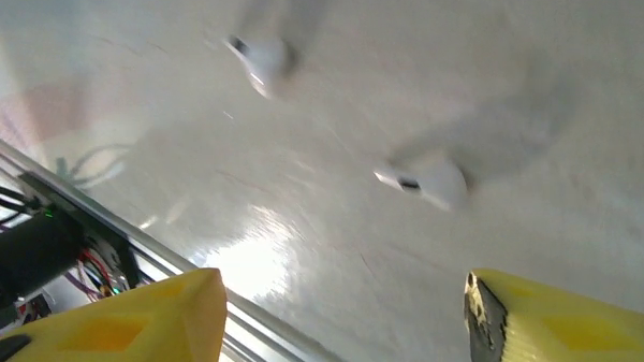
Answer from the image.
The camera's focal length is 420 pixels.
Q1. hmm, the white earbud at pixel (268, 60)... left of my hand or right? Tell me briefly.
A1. The white earbud at pixel (268, 60)? left.

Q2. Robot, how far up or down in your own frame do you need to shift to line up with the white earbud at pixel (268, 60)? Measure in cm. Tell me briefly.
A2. A correction of 3.0 cm up.

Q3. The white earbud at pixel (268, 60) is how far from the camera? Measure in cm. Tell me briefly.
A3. The camera is 14.6 cm from the white earbud at pixel (268, 60).

